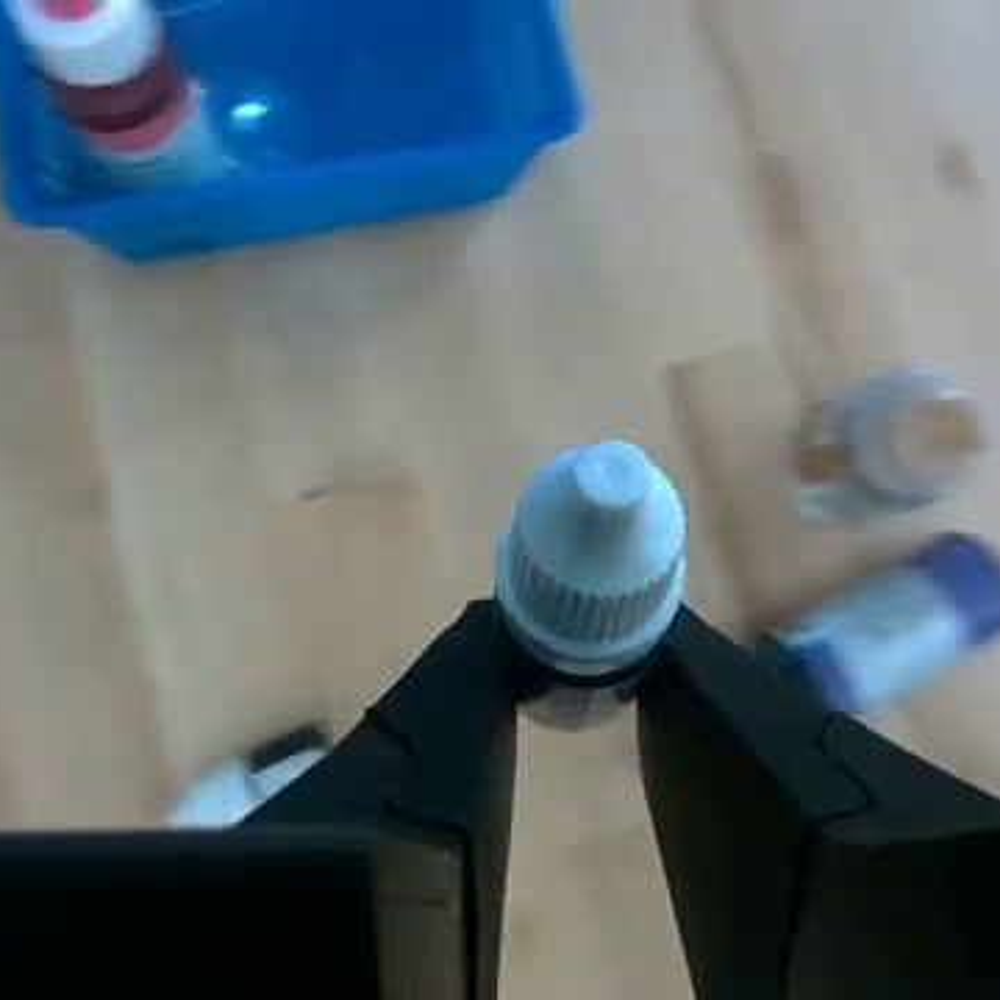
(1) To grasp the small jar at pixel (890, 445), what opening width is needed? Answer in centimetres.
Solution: About 3.7 centimetres.
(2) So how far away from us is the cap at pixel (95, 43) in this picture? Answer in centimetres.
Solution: About 19.8 centimetres.
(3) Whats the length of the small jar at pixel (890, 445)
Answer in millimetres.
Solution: About 57 millimetres.
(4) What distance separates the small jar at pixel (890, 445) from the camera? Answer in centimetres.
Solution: About 24.0 centimetres.
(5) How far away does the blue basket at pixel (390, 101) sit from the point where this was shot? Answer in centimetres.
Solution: About 30.2 centimetres.
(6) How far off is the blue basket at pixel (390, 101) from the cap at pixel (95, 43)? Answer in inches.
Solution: About 4.8 inches.
